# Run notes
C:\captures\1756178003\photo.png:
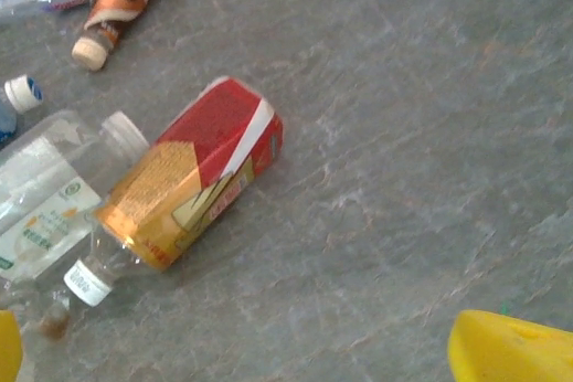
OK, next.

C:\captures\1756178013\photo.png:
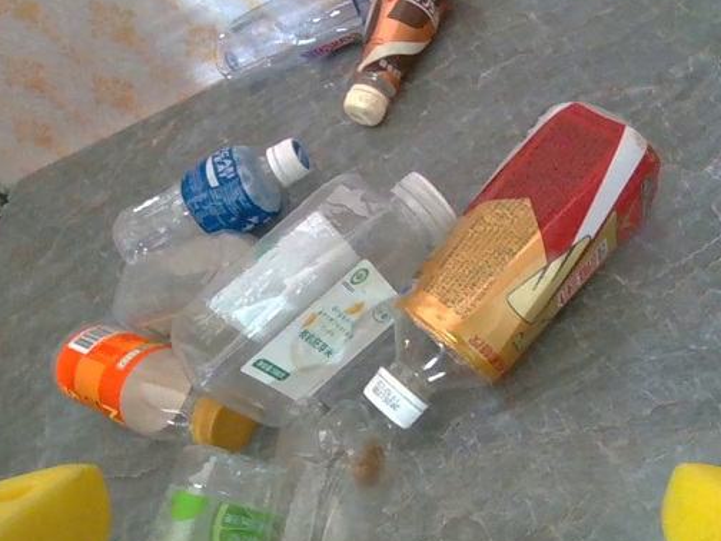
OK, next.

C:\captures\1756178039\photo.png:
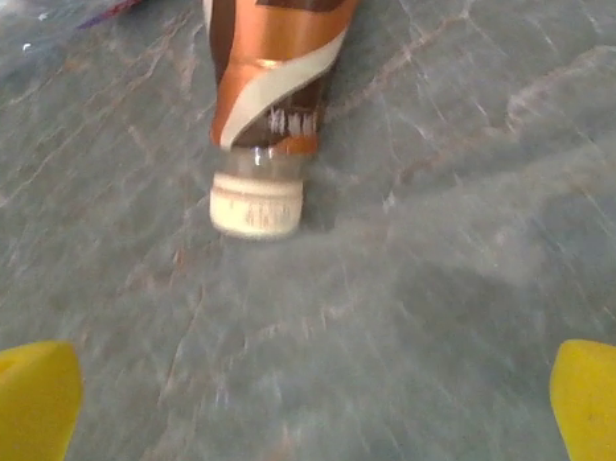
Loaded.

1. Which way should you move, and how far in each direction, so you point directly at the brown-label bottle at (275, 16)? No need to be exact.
1 cm left, 5 cm up
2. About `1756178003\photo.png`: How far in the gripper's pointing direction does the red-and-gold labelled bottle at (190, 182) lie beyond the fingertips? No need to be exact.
Roughly 18 cm
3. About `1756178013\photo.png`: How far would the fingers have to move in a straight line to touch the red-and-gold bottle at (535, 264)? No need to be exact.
Roughly 18 cm
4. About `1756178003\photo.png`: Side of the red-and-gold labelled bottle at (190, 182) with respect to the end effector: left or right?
Left
